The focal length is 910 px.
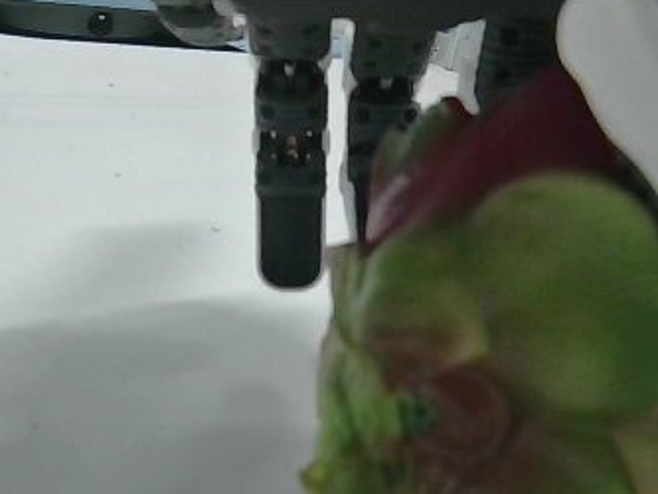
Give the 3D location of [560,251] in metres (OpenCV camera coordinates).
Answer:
(0.026, 0.001, 0.103)

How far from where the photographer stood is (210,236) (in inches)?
11.85

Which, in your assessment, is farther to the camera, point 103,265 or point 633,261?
point 103,265

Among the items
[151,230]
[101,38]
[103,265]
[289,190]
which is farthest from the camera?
[101,38]

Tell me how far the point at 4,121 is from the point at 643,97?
325mm

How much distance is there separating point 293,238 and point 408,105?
3.5cm

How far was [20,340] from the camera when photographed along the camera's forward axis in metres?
0.215

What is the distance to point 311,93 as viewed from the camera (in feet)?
0.561

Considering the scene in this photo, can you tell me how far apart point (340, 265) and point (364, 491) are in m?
0.029

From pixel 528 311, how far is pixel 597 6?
0.035 meters

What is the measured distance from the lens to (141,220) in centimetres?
30.1

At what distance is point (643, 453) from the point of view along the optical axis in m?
0.099

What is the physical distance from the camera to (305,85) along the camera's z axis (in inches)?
6.66

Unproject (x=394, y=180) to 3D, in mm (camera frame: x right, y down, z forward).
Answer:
(9, -9, 121)

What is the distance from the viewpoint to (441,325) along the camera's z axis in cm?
10.8

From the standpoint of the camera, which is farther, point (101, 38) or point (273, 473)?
point (101, 38)

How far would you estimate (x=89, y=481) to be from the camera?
0.175 metres

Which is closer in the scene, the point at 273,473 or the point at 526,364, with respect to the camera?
the point at 526,364

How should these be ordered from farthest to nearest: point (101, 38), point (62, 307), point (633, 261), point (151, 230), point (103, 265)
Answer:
point (101, 38), point (151, 230), point (103, 265), point (62, 307), point (633, 261)

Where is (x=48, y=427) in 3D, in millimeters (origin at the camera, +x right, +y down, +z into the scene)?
(-58, 37, 187)

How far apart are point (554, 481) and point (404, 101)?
9.5 centimetres

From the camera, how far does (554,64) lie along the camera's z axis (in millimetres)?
112
